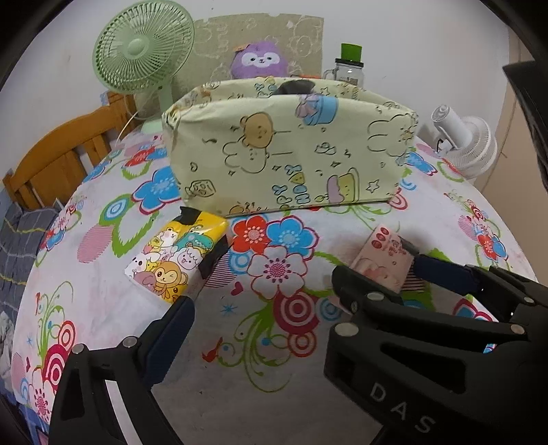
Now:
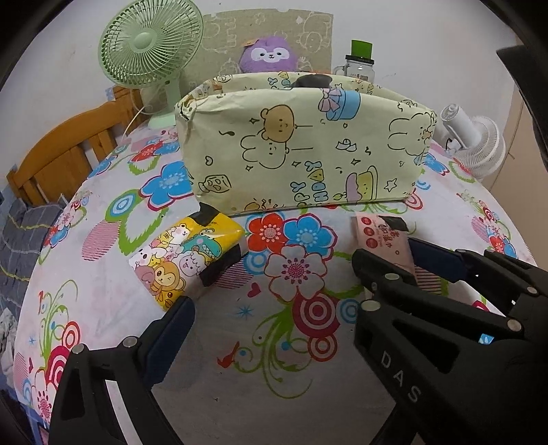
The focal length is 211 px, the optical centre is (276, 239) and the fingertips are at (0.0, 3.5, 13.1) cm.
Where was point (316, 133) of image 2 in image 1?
[294, 138]
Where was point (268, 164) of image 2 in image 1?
[250, 168]
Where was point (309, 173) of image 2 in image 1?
[290, 176]
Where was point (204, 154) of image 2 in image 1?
[189, 161]
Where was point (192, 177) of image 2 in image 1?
[179, 182]
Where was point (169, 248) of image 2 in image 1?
[162, 251]
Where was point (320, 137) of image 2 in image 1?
[299, 142]
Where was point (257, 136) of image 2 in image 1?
[238, 143]
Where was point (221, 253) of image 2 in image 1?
[213, 245]
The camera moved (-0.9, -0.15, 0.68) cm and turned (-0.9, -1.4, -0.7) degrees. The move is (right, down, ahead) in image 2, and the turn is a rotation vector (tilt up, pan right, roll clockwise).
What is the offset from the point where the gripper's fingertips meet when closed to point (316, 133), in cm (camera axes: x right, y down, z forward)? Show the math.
In image 1: (294, 138)
Lens distortion: too large to triangulate
Estimated depth ≈ 11.8 cm
Right of the camera ≈ 2.5 cm
Down from the camera ≈ -6.6 cm
Offset = (right, down, depth) - fingertips = (2.5, -6.6, 11.8) - (0.0, 3.5, 13.1) = (2.5, -10.1, -1.3) cm
Would closing now pinch that exact spot? no
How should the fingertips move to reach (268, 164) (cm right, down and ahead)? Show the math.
In image 1: (250, 168)
Lens distortion: too large to triangulate
Estimated depth ≈ 13.2 cm
Right of the camera ≈ -0.5 cm
Down from the camera ≈ -4.9 cm
Offset = (right, down, depth) - fingertips = (-0.5, -4.9, 13.2) - (0.0, 3.5, 13.1) = (-0.5, -8.4, 0.1) cm
Would closing now pinch that exact spot? no
